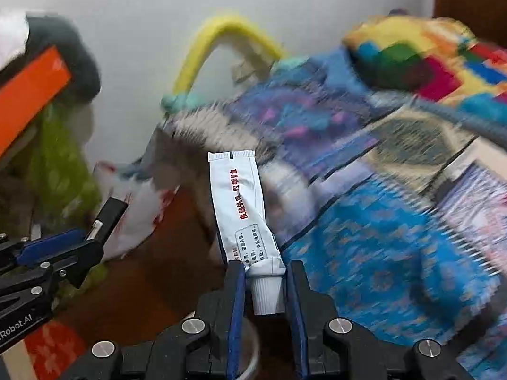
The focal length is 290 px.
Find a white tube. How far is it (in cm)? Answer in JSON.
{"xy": [246, 239], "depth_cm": 13.2}
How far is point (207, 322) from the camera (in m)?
0.078
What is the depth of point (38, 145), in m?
0.461
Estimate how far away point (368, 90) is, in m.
0.751
